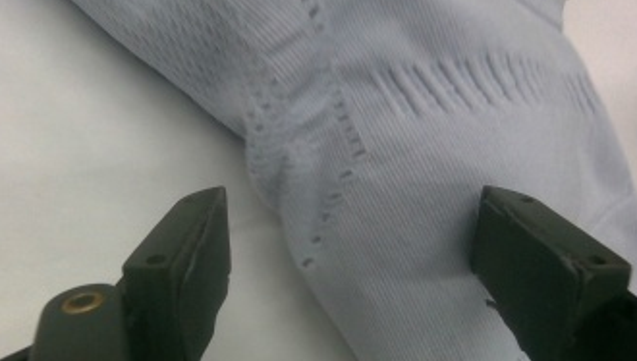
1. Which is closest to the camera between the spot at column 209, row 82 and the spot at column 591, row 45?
spot at column 209, row 82
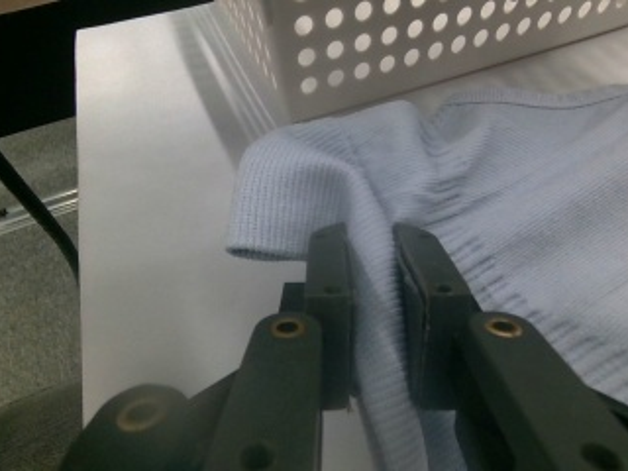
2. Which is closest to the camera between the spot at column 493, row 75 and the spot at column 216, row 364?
spot at column 216, row 364
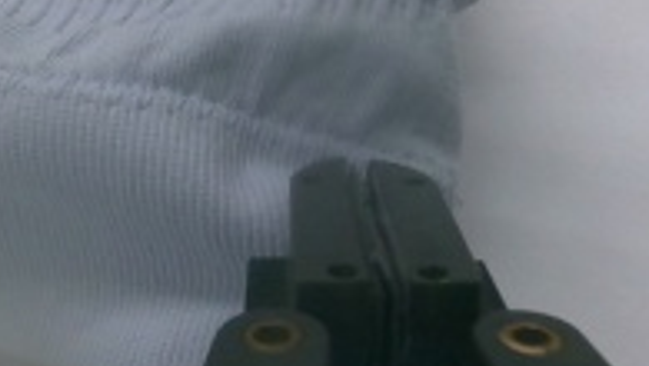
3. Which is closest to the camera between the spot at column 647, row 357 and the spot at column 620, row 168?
spot at column 647, row 357
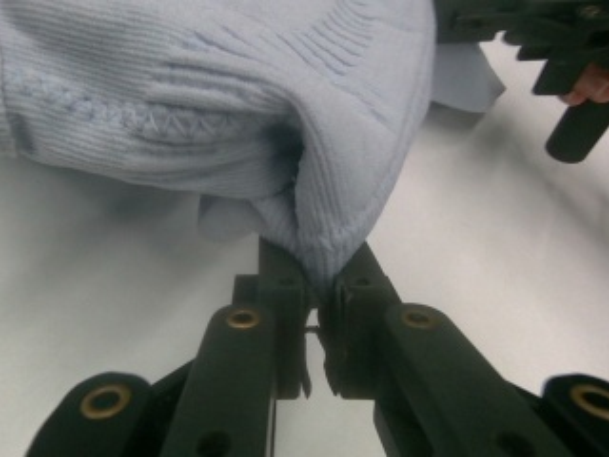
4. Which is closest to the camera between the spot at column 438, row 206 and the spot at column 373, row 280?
spot at column 373, row 280
